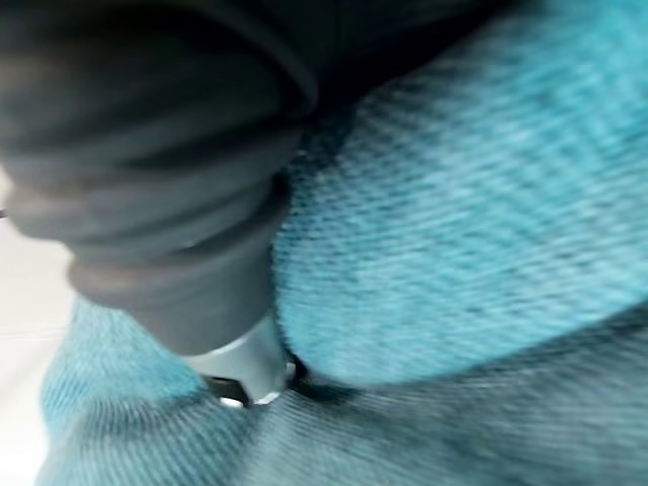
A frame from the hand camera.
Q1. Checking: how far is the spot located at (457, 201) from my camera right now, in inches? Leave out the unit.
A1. 1.9

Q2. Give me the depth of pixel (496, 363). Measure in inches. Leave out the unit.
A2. 2.4

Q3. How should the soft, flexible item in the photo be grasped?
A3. Pinch a fold gently, without snagging it

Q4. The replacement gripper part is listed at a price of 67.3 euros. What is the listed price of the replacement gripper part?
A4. 67.3 euros

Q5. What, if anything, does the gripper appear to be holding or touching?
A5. The tip appears to be touching folds of teal and greyish fabric.

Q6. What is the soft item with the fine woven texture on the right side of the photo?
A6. A piece of teal fabric

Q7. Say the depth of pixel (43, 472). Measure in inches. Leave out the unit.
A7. 4.0

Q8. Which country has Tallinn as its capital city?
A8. Estonia

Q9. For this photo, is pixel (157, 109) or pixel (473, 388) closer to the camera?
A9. pixel (157, 109)

